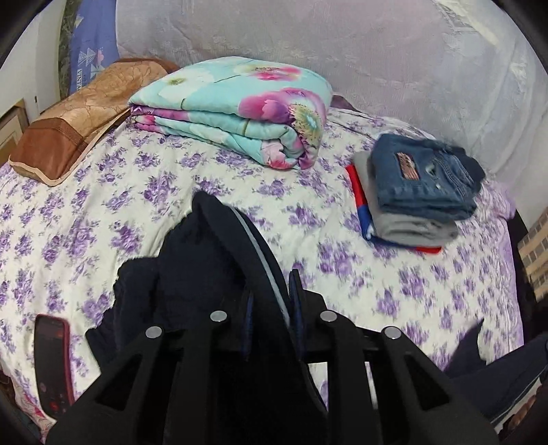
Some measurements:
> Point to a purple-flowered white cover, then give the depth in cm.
(x=394, y=274), 30.4cm
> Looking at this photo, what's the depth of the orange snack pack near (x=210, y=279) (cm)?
There isn't an orange snack pack in this view.
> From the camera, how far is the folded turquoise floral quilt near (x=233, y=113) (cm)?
Depth: 34.5cm.
